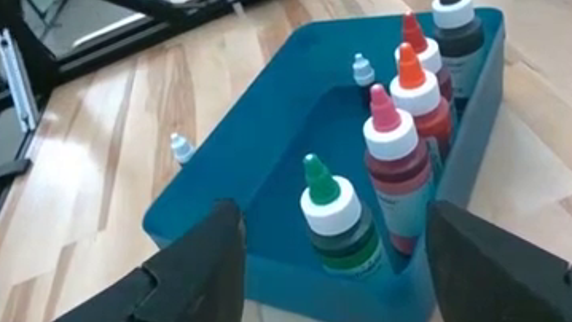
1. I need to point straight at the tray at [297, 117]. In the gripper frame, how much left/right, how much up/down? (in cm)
left by 0.3 cm; down by 10.0 cm
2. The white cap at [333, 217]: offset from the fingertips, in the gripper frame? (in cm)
right by 1.1 cm; down by 6.9 cm; forward by 12.1 cm
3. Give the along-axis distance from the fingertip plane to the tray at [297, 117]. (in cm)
35.5 cm
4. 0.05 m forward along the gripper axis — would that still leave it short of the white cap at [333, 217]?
yes
